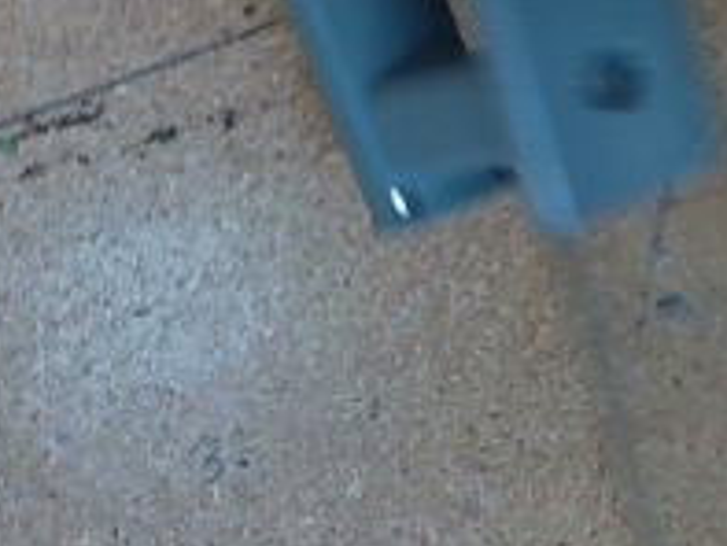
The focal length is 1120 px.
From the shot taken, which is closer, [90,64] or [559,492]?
[90,64]

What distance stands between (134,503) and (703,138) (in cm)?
12.5

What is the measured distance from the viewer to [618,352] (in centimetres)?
22.7

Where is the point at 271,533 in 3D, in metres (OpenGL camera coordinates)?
(-0.018, -0.051, -0.220)

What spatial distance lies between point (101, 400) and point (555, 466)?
9.0 cm

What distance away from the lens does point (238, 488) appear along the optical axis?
21.7 centimetres

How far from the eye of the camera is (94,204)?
20.4 centimetres

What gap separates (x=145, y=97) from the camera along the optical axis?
0.203 meters

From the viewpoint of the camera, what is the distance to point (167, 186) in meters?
0.206

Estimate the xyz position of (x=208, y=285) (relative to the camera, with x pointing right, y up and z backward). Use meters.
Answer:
(-0.029, -0.002, -0.210)

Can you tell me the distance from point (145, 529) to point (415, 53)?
0.103m

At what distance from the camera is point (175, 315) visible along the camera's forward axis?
21.0 cm

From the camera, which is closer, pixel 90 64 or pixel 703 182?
pixel 90 64

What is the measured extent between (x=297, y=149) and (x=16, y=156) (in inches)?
2.01

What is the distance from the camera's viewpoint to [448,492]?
225 mm

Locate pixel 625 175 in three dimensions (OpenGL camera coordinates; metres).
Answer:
(0.033, 0.012, -0.147)

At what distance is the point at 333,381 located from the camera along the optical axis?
8.55 inches

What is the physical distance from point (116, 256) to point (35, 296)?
1.7cm

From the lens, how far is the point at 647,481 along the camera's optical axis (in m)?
0.232

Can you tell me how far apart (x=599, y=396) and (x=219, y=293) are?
3.07 inches
